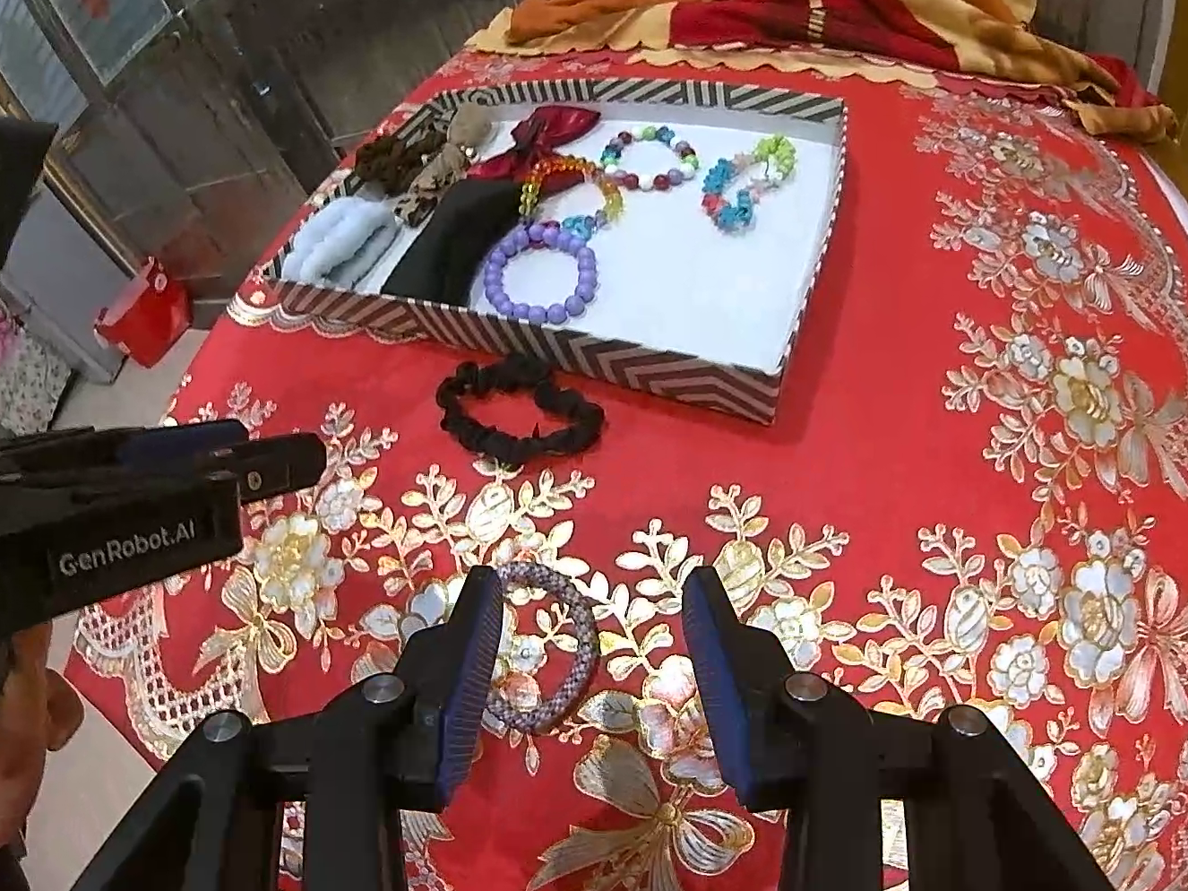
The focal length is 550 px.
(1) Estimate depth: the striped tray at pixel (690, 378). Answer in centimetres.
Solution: 20.9
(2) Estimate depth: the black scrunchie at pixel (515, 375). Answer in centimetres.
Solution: 24.9
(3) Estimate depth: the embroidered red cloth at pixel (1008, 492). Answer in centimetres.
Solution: 17.8
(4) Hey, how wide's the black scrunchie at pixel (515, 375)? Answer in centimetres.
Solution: 4.7
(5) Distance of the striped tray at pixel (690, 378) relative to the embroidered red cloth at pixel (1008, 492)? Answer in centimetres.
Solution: 14.5
